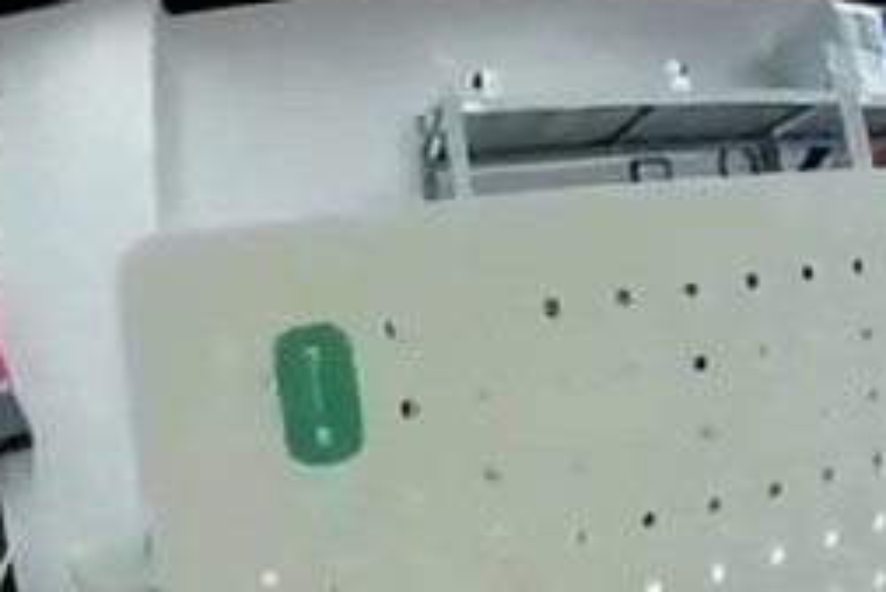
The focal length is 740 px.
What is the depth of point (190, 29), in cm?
270.9
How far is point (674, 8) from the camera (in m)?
3.013
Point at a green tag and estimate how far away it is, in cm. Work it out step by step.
Position in the image: (320, 387)
Endpoints: (308, 329), (330, 463)
Size in the image = √((330 - 308)² + (463 - 329)²) = 136 px
True size ≈ 4.3 cm
Depth = focal length × true size / size in the image = 740 × 4.3 / 136 = 23.4 cm
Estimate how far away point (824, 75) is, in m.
2.554
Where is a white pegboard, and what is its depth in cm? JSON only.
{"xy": [863, 457], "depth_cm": 25.3}
